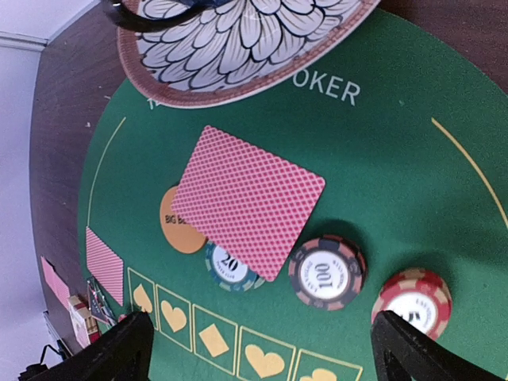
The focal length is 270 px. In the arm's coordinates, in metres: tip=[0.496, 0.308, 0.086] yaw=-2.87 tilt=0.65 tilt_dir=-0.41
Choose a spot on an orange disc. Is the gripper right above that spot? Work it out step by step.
Orange disc: pixel (182, 236)
Going straight down, the gripper lands at: (308, 289)
Gap right in the picture ≈ -0.096 m
Gap up in the picture ≈ 0.020 m
Picture right, in the arm's axes = (cos(yaw), sin(yaw)) = (cos(-2.87), sin(-2.87)) = (-0.963, -0.268)
Picture up, in the arm's axes = (-sin(yaw), cos(yaw)) = (0.268, -0.963)
Move = gap right · picture right + gap up · picture up = -0.096 · (-0.963, -0.268) + 0.020 · (0.268, -0.963) = (0.098, 0.006) m
Goal = tip + move = (0.496, 0.308) + (0.098, 0.006) = (0.594, 0.314) m
Length of the move = √(0.098² + 0.006²) = 0.098 m
Lined up (within 0.02 m)? 0.098 ≥ 0.02, so no
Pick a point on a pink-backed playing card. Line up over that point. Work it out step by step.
Pink-backed playing card: pixel (251, 200)
Going straight down, the gripper lands at: (308, 289)
Gap right in the picture ≈ -0.036 m
Gap up in the picture ≈ 0.047 m
Picture right, in the arm's axes = (cos(yaw), sin(yaw)) = (cos(-2.87), sin(-2.87)) = (-0.963, -0.268)
Picture up, in the arm's axes = (-sin(yaw), cos(yaw)) = (0.268, -0.963)
Move = gap right · picture right + gap up · picture up = -0.036 · (-0.963, -0.268) + 0.047 · (0.268, -0.963) = (0.047, -0.036) m
Goal = tip + move = (0.496, 0.308) + (0.047, -0.036) = (0.543, 0.272) m
Length of the move = √(0.047² + (-0.036)²) = 0.059 m
Lined up to begin with (within 0.02 m)? 0.059 ≥ 0.02, so no
